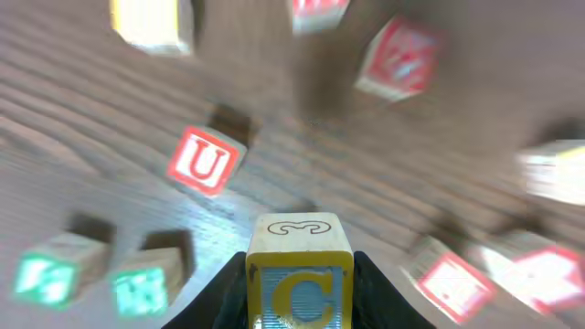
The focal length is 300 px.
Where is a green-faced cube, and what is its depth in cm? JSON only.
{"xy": [147, 280], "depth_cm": 16.9}
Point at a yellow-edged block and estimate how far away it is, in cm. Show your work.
Location: (299, 257)
Opposite edges: (247, 270), (353, 270)
Apparent size = 353 - 247 = 106 px
Real size ≈ 2.8 cm
Distance = focal length · real size / apparent size = 300 · 2.8 / 106 = 7.9 cm
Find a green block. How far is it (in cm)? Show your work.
Location: (47, 274)
Opposite edges: (18, 273), (73, 287)
Apparent size = √((73 - 18)² + (287 - 273)²) = 57 px
Real size ≈ 3.2 cm
Distance = focal length · real size / apparent size = 300 · 3.2 / 57 = 16.8 cm
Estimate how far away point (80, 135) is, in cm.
18.8
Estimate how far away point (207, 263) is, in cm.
19.9
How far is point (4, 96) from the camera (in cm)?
18.5
